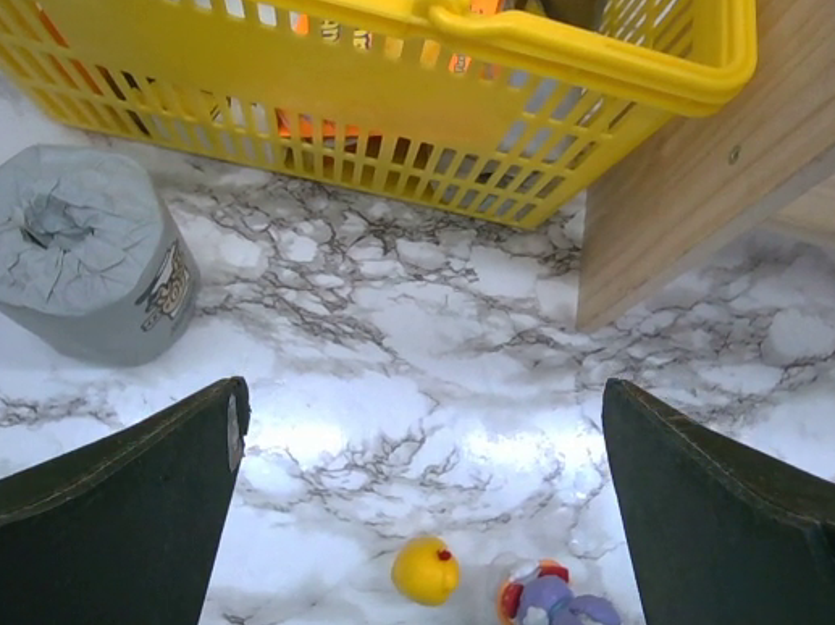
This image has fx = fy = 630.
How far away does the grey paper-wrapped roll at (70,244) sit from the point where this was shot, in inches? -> roughly 13.3 inches
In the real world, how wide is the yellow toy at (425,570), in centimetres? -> roughly 4.2 centimetres
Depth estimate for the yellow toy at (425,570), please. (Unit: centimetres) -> roughly 37.9 centimetres
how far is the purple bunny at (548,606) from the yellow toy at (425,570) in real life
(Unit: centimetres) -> roughly 7.5 centimetres
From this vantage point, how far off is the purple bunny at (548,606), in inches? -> roughly 14.3 inches
